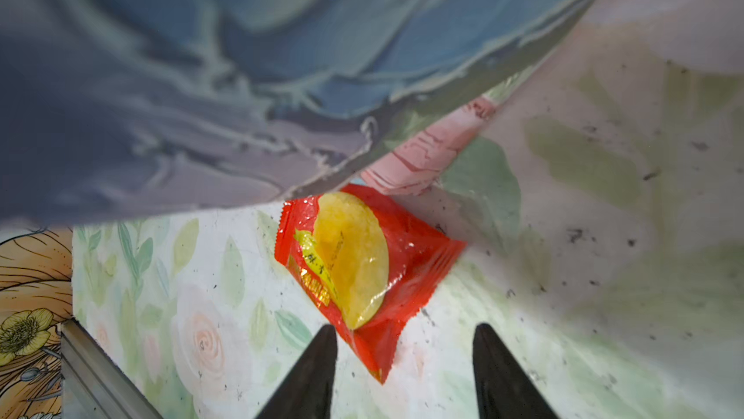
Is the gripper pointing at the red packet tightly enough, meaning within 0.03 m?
yep
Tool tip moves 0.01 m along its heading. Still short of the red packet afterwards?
yep
